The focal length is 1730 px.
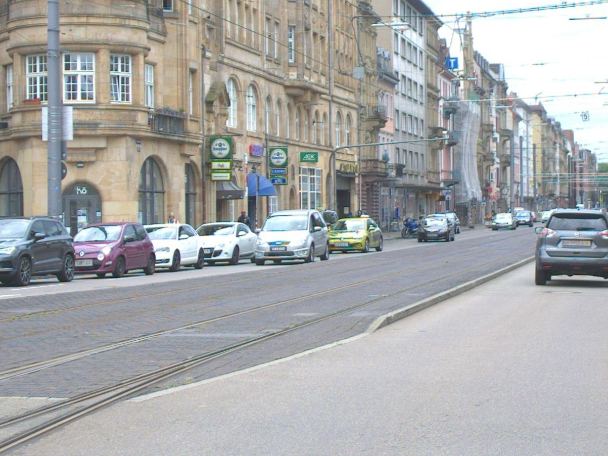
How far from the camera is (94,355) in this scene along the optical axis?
18.1 meters

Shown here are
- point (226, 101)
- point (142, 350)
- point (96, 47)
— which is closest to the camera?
point (142, 350)

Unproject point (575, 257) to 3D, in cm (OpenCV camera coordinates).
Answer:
(579, 61, 3694)

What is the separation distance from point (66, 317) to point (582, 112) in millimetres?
56184

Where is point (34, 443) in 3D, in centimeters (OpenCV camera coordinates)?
(-173, 138, 1113)

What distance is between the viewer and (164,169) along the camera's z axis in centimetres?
6587

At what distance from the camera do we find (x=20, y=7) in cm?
6597

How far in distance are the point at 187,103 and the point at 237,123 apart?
864 centimetres

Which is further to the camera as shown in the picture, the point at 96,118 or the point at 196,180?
the point at 196,180

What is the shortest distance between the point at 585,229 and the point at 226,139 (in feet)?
127

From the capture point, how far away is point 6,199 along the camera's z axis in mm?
67171

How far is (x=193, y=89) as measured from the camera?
6867 cm

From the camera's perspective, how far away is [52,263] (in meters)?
39.9

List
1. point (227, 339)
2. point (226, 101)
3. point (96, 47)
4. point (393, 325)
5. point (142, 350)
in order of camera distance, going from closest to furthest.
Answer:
1. point (142, 350)
2. point (227, 339)
3. point (393, 325)
4. point (96, 47)
5. point (226, 101)

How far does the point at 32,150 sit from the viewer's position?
209ft

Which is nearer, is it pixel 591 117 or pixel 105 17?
pixel 105 17

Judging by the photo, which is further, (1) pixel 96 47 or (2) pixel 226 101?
(2) pixel 226 101

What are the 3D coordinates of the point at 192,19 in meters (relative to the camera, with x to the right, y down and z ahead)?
(-4.41, -8.21, 68.63)

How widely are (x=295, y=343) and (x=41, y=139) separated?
1733 inches

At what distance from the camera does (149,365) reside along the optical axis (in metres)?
16.7

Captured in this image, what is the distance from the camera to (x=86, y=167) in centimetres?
6191

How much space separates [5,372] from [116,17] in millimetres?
46006

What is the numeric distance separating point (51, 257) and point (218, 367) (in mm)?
23707
